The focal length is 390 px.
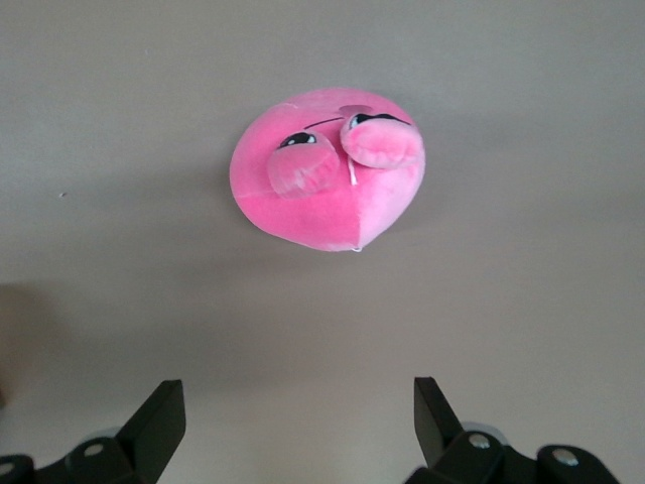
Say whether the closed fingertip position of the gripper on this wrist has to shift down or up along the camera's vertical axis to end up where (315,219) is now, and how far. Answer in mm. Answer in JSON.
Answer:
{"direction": "up", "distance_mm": 80}

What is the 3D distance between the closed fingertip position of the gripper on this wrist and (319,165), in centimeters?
14.2

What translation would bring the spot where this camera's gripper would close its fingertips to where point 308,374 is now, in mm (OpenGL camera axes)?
(-11, -114, -354)

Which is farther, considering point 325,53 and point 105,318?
point 105,318

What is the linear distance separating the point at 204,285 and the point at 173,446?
35.4 cm

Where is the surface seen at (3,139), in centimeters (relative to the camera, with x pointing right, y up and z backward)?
(-35.3, 11.4, -42.4)

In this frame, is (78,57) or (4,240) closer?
(78,57)

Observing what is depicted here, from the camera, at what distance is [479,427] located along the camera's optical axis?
548 mm

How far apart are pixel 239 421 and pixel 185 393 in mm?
83

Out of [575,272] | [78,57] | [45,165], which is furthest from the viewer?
[575,272]

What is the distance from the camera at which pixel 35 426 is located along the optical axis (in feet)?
1.750

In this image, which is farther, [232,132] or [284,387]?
[284,387]

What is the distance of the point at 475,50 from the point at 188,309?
44.2 centimetres

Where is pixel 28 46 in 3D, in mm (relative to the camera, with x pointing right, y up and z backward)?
(-304, 202, -398)

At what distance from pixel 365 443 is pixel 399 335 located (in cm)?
17.8

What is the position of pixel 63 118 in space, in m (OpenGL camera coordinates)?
(-0.283, 0.136, -0.419)

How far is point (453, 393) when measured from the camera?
53.0 cm

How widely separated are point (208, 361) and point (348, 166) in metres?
0.347

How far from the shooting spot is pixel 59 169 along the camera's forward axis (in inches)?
17.10

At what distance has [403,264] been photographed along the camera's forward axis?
47.5cm

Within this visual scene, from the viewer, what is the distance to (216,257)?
0.468 m

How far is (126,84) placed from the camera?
16.14 inches

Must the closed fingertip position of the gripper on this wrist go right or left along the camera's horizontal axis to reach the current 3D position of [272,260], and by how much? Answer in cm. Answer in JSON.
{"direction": "left", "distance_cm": 5.2}

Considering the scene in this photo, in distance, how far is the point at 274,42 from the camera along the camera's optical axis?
401mm

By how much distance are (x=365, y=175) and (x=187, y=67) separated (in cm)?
24.4

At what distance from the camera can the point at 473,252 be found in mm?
472

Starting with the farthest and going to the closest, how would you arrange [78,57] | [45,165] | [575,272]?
[575,272], [45,165], [78,57]
